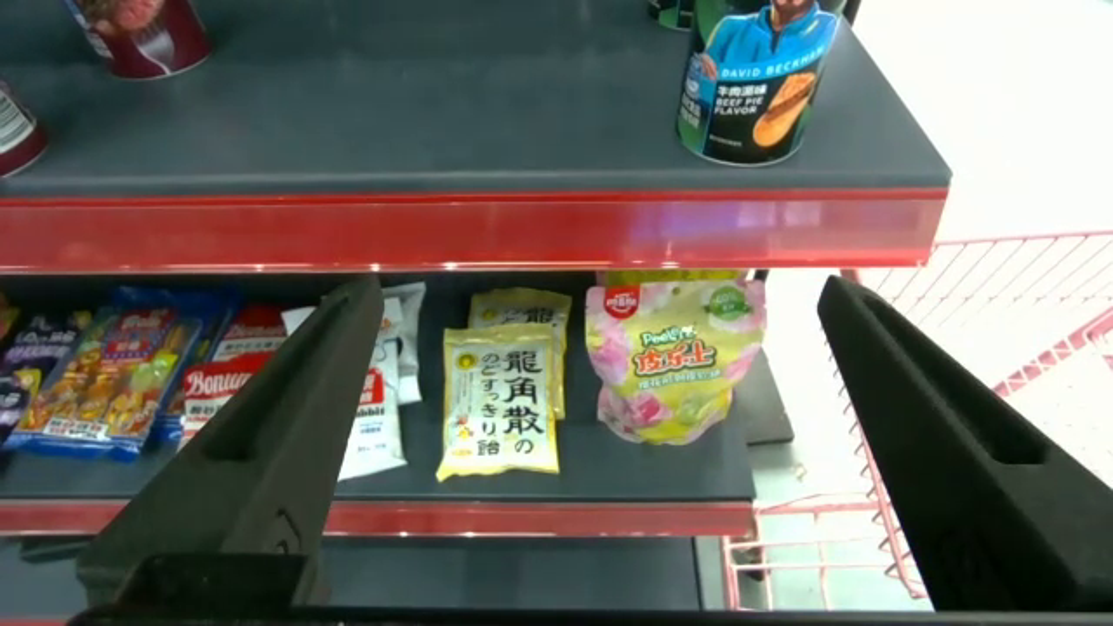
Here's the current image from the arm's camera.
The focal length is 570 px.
- How wide is the yellow packet located at (499, 425) from the gripper's point of view (inches)?
- 5.1 inches
- how big is the yellow packet located at (499, 425) lengthwise
I need it in inches.
- It comes to about 7.4 inches.
- Estimate depth: the yellow packet located at (499, 425). I need it in inches.
- Close to 27.2 inches.
